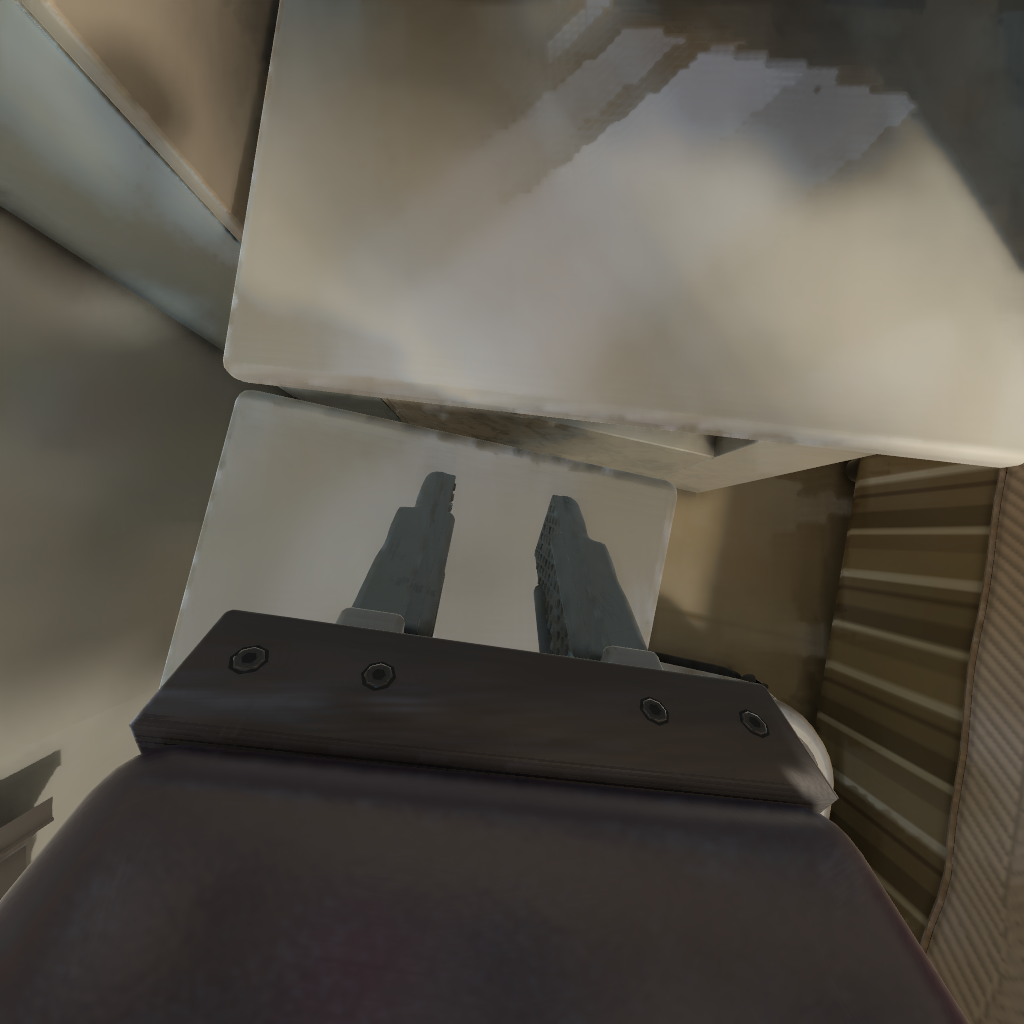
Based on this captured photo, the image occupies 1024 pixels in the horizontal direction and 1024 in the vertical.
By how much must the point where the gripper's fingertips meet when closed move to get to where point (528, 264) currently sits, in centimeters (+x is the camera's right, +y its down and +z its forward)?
(1.4, -13.4, 5.6)

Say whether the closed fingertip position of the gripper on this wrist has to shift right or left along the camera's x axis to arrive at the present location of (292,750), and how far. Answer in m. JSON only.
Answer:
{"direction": "left", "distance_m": 0.021}

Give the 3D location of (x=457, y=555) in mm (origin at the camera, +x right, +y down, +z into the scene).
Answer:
(-41, 33, 298)

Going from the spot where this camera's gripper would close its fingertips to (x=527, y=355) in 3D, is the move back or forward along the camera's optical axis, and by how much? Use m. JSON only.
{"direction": "forward", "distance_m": 0.053}

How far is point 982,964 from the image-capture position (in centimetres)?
44.4

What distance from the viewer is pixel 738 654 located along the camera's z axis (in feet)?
2.634

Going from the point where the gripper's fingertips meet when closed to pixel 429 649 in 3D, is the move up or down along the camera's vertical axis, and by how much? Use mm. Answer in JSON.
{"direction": "down", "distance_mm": 21}

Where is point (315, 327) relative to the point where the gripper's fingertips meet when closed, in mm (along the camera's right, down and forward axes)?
(-97, -98, 52)

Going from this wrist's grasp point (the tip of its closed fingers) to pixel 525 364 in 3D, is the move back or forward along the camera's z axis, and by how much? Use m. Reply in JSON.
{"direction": "forward", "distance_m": 0.053}

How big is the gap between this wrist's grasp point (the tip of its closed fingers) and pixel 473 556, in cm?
15.0

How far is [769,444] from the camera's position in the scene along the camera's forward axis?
1.520 ft

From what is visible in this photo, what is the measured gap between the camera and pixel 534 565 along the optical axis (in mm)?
299

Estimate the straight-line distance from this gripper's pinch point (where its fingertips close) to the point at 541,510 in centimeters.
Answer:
15.0

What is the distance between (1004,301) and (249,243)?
40.7cm

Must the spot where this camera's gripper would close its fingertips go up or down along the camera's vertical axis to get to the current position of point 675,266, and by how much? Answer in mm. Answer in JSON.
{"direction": "up", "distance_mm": 133}

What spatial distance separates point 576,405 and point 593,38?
207 mm

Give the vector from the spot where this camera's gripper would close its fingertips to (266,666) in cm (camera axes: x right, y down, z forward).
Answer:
(-2.8, 2.0, -9.9)

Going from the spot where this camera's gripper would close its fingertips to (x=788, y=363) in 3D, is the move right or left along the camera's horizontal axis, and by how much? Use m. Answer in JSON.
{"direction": "right", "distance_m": 0.153}

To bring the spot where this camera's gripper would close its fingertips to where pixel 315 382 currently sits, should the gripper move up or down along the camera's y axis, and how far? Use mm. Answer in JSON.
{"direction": "up", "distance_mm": 70}

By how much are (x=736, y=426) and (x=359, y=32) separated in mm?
298
